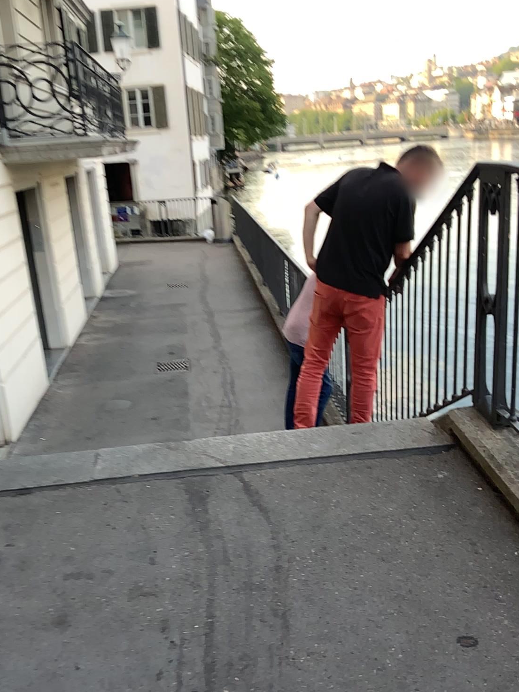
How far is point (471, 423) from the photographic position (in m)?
3.02

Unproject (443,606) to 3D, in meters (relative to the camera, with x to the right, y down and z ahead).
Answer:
(0.54, 0.76, 2.15)

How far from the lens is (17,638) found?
2120mm

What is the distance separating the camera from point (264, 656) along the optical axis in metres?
1.99

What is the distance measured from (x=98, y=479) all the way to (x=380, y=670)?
4.94 feet

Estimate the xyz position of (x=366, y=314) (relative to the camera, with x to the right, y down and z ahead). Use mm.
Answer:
(579, -172, 4062)

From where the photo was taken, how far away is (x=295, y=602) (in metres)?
2.20

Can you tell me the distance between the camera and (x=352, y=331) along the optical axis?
4.12 metres

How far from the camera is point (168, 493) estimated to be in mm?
2887

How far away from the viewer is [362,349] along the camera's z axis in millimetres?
4127

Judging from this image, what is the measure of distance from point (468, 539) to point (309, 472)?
729mm

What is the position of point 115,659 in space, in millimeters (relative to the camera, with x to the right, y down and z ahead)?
(-394, 861, 2015)

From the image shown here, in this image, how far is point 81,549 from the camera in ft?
8.34

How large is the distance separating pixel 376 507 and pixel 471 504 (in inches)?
13.4

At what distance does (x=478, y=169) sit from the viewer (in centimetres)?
274

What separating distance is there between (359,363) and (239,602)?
7.03 ft

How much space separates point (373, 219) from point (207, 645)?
97.4 inches
